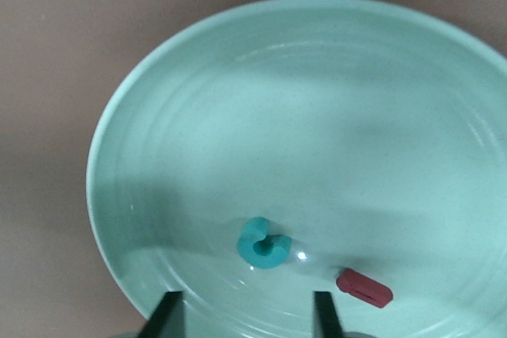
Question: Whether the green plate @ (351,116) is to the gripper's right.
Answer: Yes

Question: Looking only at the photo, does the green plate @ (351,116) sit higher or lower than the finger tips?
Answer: Higher

